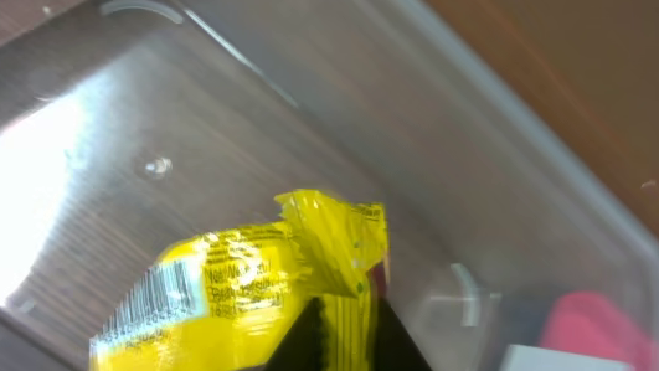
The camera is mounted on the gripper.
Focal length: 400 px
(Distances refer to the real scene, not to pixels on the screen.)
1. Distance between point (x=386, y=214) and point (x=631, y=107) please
28 centimetres
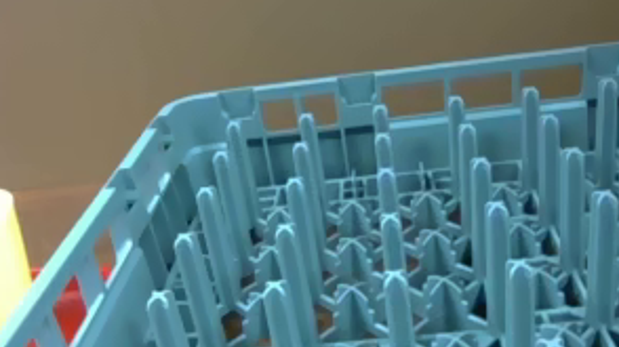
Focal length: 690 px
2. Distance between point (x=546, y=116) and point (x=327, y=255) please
18 centimetres
